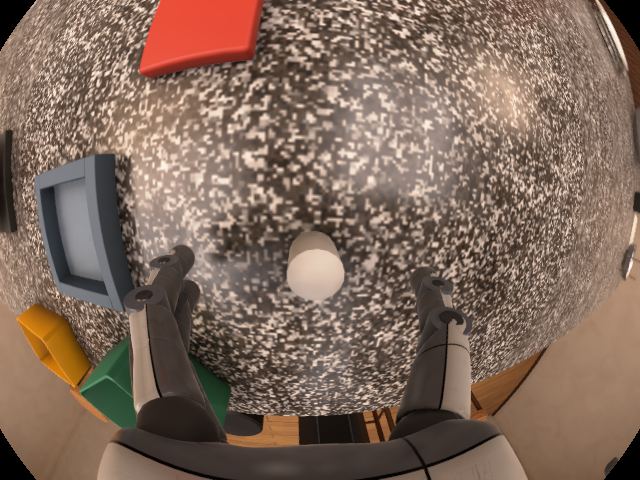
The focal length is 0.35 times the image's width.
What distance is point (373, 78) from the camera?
4.66 inches

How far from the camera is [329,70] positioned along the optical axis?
115 millimetres

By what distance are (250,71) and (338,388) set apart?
11.56 inches

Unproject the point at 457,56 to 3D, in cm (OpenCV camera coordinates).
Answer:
(10.9, -14.6, 11.1)

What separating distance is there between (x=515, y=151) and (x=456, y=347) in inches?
7.67

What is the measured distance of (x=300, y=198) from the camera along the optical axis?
141 millimetres

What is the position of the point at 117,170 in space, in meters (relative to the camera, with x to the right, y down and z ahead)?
(-0.160, -0.055, 0.119)

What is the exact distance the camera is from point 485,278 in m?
0.177

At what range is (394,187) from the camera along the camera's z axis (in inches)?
5.64

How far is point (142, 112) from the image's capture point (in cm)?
10.9

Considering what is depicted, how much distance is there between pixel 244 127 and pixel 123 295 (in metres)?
0.168

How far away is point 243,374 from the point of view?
190 millimetres

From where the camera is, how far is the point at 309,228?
5.82 inches

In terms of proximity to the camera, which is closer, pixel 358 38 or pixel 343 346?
pixel 358 38

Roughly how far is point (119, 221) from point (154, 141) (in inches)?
2.89

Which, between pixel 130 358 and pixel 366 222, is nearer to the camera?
pixel 130 358

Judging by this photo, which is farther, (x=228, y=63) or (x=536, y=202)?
(x=536, y=202)

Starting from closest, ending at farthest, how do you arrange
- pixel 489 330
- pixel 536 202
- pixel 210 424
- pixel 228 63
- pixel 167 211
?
pixel 210 424 < pixel 228 63 < pixel 167 211 < pixel 536 202 < pixel 489 330

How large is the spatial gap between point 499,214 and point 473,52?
5.79 inches

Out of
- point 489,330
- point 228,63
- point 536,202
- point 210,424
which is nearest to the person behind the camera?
point 210,424

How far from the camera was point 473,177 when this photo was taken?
0.144 m

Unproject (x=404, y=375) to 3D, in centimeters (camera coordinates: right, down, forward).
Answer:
(9.6, 15.4, 21.0)

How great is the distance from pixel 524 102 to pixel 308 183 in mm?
230
